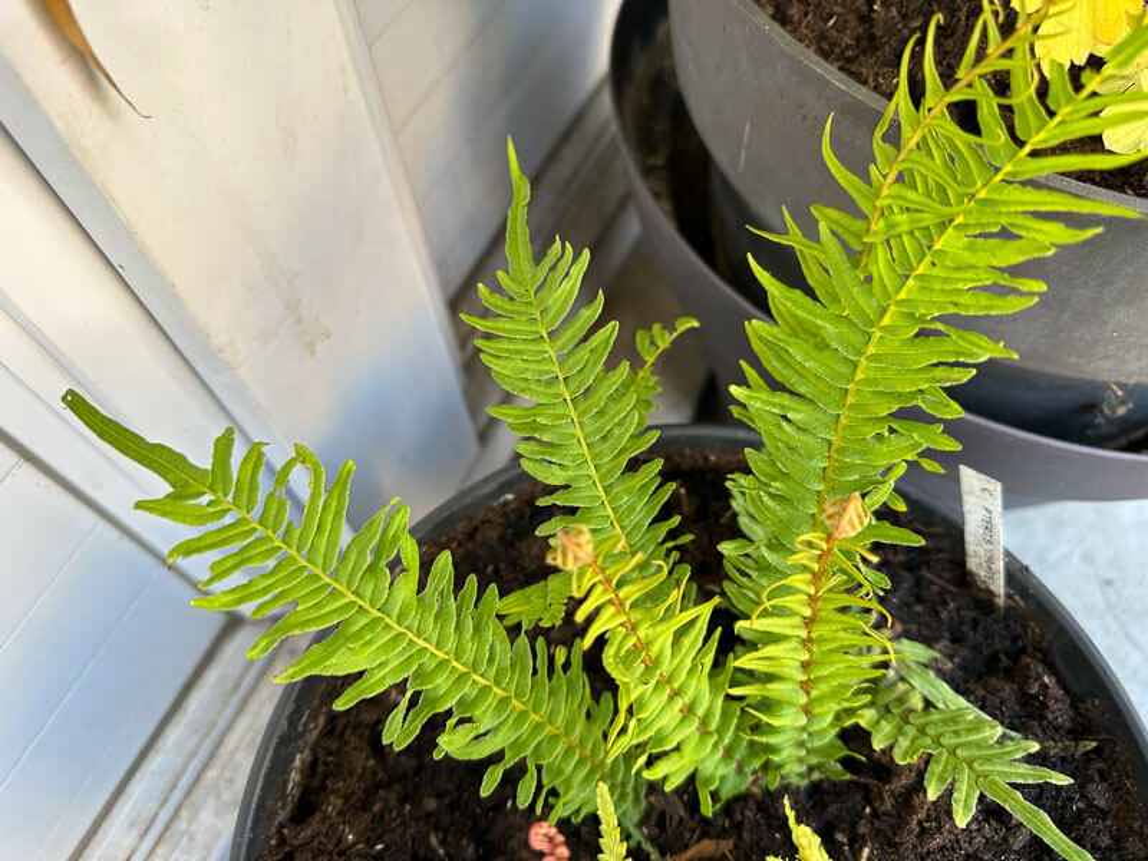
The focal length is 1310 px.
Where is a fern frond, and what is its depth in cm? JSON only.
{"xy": [607, 507], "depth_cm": 54.3}
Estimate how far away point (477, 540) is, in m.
0.69
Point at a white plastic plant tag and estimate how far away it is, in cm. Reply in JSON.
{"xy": [983, 530], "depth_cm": 62.1}
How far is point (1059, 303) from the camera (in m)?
0.56
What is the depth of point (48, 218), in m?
0.54
